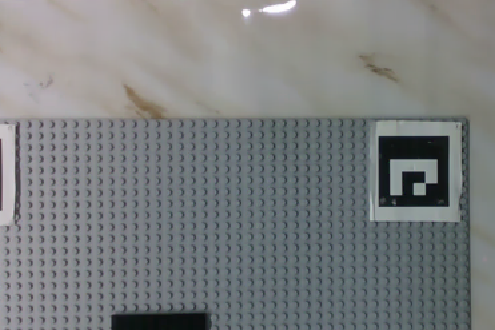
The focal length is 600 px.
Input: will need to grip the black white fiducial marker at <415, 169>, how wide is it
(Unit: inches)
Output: 2.5
